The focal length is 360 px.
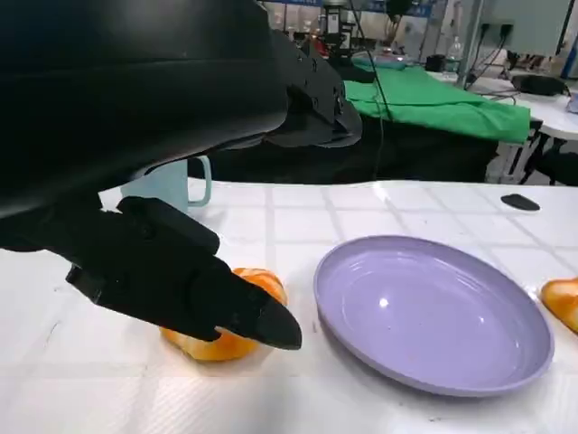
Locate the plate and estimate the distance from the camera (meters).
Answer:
(433,312), 0.332 meters

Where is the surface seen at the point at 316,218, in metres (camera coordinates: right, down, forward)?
(0.031, 0.000, 0.489)

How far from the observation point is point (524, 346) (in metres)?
0.294

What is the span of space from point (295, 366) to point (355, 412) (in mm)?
54

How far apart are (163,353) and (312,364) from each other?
11.5 centimetres

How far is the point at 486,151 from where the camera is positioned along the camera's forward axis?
0.799 metres

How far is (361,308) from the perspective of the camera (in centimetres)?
32.8

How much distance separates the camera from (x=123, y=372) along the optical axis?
25.5 cm

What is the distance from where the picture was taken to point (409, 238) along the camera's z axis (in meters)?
0.399

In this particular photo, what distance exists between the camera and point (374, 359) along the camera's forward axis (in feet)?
0.834

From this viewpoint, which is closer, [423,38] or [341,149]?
[341,149]

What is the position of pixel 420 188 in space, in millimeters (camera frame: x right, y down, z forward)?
(218, -52, 614)

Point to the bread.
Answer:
[258, 283]

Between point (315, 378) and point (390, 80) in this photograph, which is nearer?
point (315, 378)

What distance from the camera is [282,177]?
2.389 ft

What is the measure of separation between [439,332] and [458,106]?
0.632m

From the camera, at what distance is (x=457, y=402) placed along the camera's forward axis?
252 millimetres

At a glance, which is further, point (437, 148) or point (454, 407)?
point (437, 148)

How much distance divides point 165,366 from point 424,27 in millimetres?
6341
